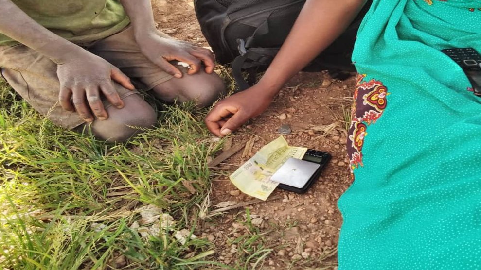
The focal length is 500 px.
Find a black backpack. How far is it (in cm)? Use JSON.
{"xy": [266, 18], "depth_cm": 114.1}
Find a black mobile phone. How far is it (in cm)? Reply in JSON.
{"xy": [473, 70], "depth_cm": 75.0}
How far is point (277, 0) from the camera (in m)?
1.165
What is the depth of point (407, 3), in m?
0.862
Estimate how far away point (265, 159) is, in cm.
100.7
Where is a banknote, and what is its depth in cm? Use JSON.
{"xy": [264, 168], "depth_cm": 98.8}
